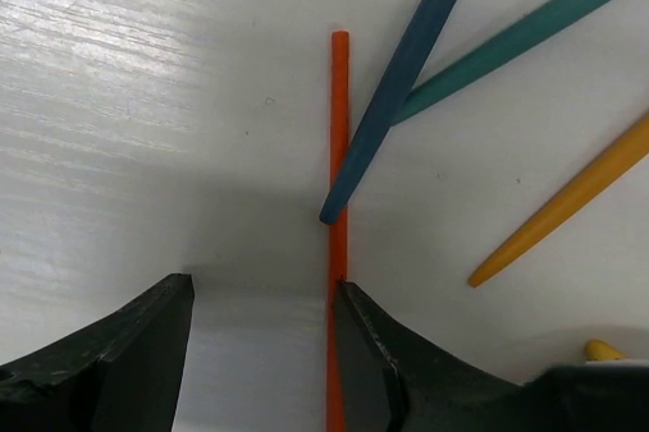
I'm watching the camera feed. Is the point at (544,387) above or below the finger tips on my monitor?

below

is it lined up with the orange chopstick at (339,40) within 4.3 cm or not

no

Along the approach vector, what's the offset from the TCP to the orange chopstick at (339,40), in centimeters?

about 4.2 cm

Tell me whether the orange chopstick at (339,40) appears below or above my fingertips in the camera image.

above

